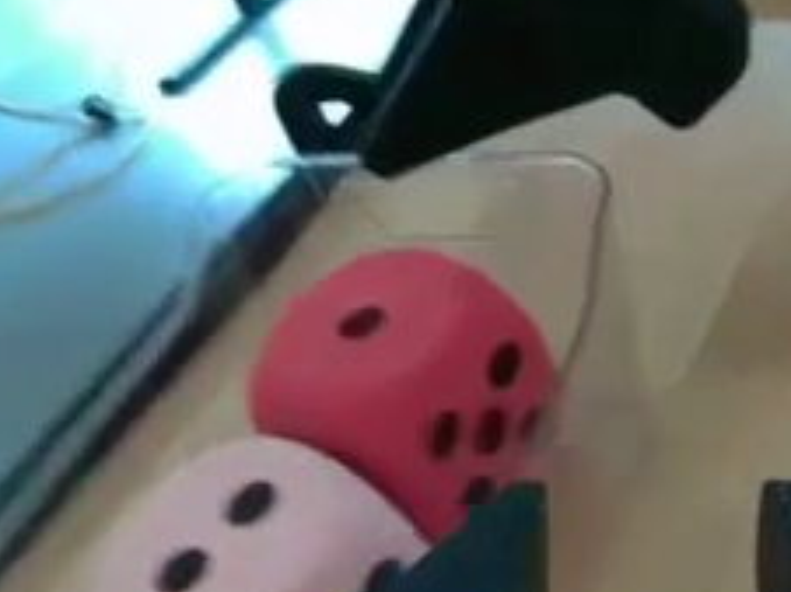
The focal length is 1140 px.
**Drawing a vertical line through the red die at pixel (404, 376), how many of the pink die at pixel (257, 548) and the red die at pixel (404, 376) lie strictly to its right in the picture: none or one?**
none

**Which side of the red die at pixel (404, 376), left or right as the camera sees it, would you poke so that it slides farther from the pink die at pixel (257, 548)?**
left

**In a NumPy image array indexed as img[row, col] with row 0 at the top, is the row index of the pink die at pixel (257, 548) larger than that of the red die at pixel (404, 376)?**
yes

